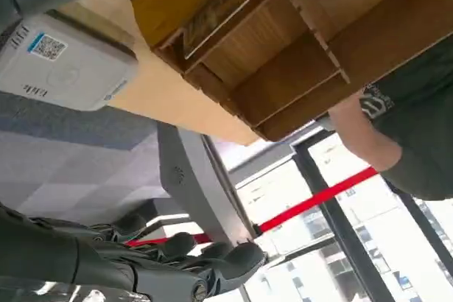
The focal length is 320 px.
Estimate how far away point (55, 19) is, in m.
0.246
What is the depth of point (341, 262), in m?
3.274
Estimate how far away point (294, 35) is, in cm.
30.6
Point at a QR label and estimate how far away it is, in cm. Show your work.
Pixel: (48, 47)
Edges: (36, 42), (60, 53)
Span in pixels = sqrt((60 - 36)^2 + (53 - 42)^2) = 26 px
Actual span: about 2.0 cm
Distance from the camera = focal length * actual span / span in pixels = 320 * 2.0 / 26 = 24.6 cm
